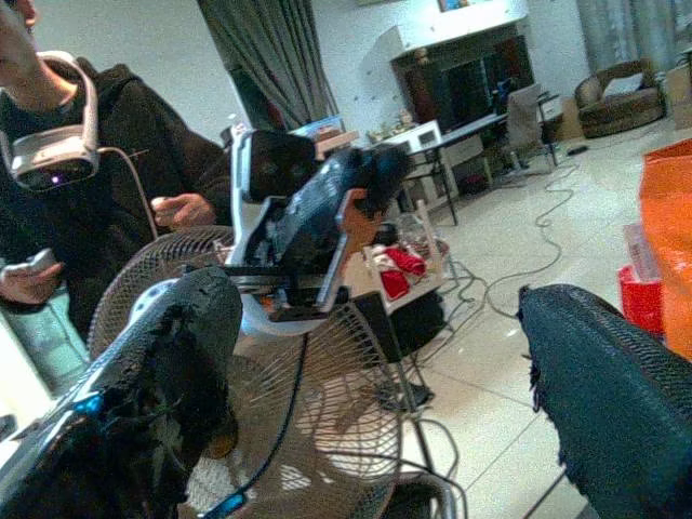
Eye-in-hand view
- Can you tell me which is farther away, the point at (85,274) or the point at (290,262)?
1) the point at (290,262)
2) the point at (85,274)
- 2
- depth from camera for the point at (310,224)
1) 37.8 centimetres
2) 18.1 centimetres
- 2
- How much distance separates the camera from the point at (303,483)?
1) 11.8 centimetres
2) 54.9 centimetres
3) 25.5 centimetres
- 2
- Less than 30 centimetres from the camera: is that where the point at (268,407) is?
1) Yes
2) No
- 2
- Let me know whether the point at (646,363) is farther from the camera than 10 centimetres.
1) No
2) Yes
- 1
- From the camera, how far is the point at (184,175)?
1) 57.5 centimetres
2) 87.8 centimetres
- 2
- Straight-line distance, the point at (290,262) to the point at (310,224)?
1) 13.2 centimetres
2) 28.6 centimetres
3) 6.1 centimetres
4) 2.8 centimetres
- 4
